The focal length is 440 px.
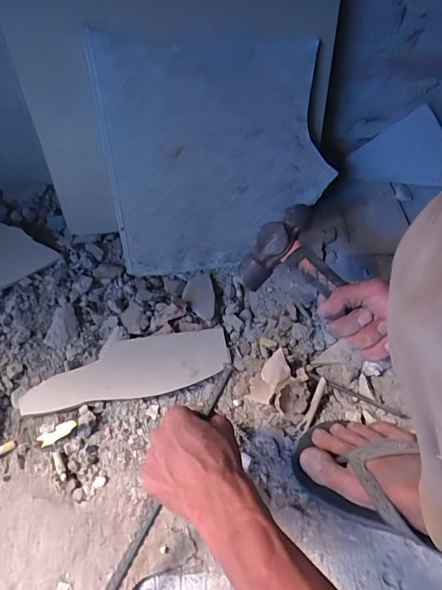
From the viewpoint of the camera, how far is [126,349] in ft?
1.955

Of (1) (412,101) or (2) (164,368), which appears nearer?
(2) (164,368)

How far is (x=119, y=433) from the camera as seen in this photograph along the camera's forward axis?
1.809 feet

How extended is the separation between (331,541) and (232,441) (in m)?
0.182

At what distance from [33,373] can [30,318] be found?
0.082 metres

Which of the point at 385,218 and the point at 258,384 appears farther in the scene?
the point at 385,218

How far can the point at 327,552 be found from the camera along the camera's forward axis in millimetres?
469

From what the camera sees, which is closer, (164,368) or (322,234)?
(164,368)

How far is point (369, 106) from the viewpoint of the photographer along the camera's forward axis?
66.2 centimetres

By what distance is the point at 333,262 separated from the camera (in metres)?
0.677

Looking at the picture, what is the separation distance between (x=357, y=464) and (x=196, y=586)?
0.213m

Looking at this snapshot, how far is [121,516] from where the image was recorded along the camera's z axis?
0.481m

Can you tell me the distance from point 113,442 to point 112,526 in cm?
9.8

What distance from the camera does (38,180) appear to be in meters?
0.706

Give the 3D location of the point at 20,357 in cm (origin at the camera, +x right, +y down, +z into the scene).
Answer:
(-27.3, 8.5, 59.2)

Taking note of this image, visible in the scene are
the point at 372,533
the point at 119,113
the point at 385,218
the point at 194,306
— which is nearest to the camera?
the point at 372,533

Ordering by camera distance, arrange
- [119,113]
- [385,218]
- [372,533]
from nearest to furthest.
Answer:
[372,533] → [119,113] → [385,218]

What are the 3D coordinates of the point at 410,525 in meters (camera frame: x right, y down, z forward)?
(0.196, 0.239, 0.452)

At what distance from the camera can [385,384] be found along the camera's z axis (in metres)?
0.563

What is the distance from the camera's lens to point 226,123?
0.583 metres

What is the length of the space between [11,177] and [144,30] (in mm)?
365

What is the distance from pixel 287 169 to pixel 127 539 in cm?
50.8

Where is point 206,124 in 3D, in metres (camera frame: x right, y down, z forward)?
(-0.019, -0.223, 0.571)
